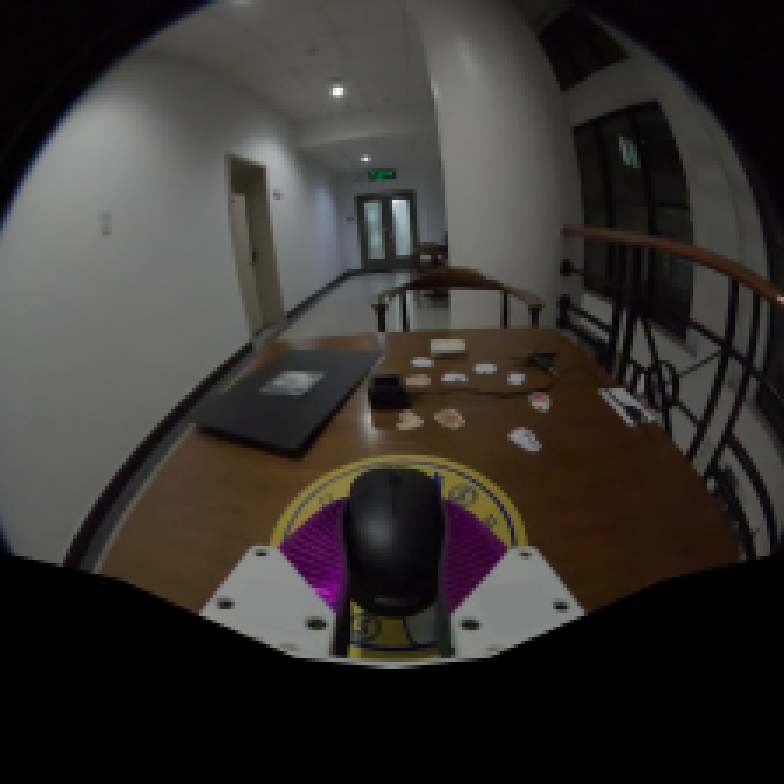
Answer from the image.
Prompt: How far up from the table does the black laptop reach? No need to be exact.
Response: 17 mm

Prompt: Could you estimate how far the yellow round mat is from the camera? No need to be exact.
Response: 160 mm

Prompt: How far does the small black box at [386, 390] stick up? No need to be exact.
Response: 30 mm

